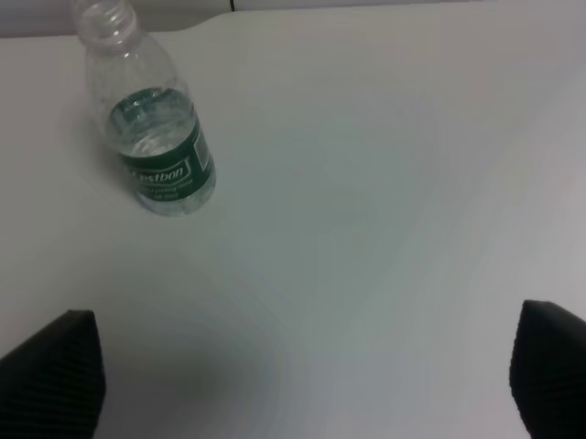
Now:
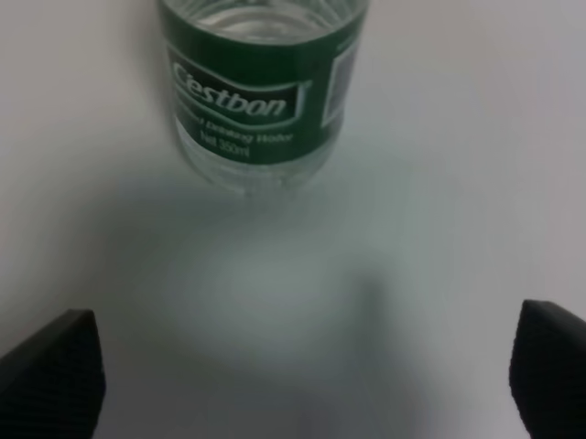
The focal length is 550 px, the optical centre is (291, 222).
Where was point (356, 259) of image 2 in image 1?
[246, 220]
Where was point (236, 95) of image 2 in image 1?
[162, 174]
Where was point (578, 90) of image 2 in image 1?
[324, 96]
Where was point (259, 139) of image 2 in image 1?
[179, 187]
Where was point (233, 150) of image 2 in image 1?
[170, 196]
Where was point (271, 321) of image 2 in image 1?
[219, 260]
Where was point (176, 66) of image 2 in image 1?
[133, 173]
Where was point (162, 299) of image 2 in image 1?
[168, 272]
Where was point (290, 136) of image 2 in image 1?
[191, 180]
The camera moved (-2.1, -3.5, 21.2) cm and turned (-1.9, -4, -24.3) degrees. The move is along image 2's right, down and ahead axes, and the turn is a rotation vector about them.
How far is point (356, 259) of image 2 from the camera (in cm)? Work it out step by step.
Match in image 1: (246, 220)
Lens distortion: small
Corrected for the turn = (246, 220) rotated by (1.9, 4, 24.3) degrees = (292, 192)
Disparity in y = 192 − 259 = -67 px
Pixels from centre = 192 − 222 = -30 px
Depth = (focal length × move down − pixels from centre × move ahead) / disparity = (550 × (-3.5) − (-30) × 21.2) / (-67) = (-1925 − (-636)) / (-67) = -1289 / (-67) = 19.2 cm
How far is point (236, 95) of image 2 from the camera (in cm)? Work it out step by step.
Match in image 1: (162, 174)
Lens distortion: small
Corrected for the turn = (162, 174) rotated by (1.9, 4, 24.3) degrees = (235, 116)
Disparity in y = 116 − 95 = 21 px
Pixels from centre = 116 − 222 = -106 px
Depth = (focal length × move down − pixels from centre × move ahead) / disparity = (550 × (-3.5) − (-106) × 21.2) / 21 = (-1925 − (-2247.2)) / 21 = 322.2 / 21 = 15.3 cm
